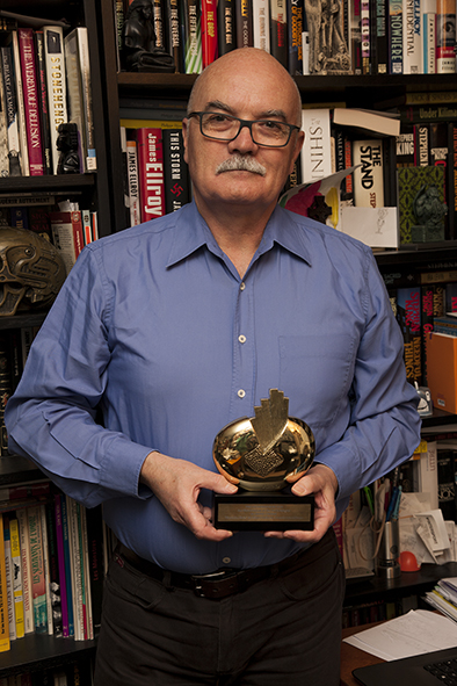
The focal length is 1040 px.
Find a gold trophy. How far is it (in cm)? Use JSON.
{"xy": [265, 469], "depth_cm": 134.0}
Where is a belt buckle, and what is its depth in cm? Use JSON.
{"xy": [210, 582], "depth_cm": 142.6}
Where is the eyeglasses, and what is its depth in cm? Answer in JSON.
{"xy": [236, 124], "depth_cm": 145.5}
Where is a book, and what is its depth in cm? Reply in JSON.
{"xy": [55, 85], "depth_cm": 162.4}
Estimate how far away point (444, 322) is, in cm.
191.2
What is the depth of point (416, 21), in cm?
179.5
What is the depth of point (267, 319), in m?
1.468
